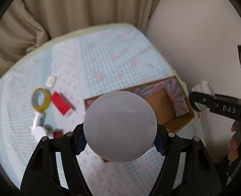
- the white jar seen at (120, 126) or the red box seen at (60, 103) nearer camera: The white jar.
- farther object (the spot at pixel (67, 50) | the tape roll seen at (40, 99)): The spot at pixel (67, 50).
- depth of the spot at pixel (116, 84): 36 centimetres.
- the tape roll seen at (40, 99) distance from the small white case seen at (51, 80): 10 centimetres.
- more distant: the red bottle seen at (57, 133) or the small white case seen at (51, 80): The small white case.
